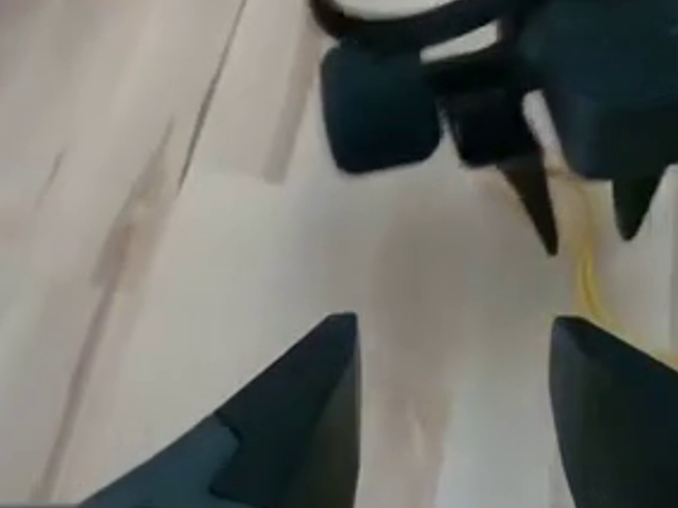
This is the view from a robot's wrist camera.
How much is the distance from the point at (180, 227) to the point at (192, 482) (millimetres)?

Roughly 281 mm.

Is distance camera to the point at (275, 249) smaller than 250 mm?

no

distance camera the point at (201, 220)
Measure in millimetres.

It's roughly 338 mm from the lens.

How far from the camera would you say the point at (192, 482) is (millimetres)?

The depth is 64 mm.

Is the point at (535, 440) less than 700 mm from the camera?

yes

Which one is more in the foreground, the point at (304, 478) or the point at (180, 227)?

The point at (304, 478) is the nearer one.

